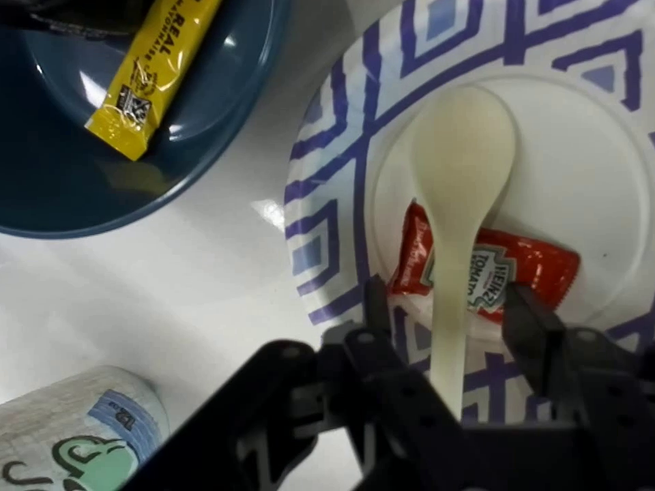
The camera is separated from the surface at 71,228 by 153 mm.
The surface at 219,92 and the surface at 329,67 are 47 mm apart.
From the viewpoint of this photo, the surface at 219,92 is 206 mm away.
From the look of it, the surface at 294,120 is 201 mm from the camera.
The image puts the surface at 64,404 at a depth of 209 mm.
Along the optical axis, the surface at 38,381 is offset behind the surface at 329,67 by 75 mm.
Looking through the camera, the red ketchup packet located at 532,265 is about 173 mm away.
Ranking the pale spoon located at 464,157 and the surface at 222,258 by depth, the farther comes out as the surface at 222,258.
